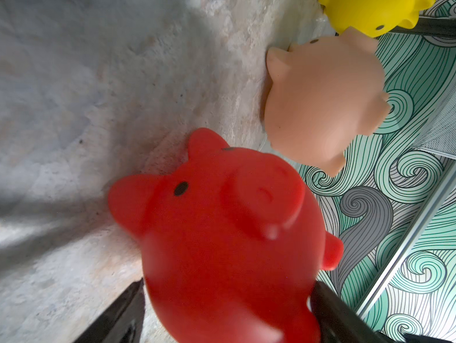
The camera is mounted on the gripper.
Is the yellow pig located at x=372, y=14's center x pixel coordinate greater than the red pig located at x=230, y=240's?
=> yes
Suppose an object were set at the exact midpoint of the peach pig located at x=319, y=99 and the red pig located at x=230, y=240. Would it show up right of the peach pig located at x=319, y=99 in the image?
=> no
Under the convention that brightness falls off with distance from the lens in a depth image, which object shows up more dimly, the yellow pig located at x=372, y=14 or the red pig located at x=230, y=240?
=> the yellow pig
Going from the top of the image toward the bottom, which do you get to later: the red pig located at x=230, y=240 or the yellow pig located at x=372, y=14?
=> the red pig
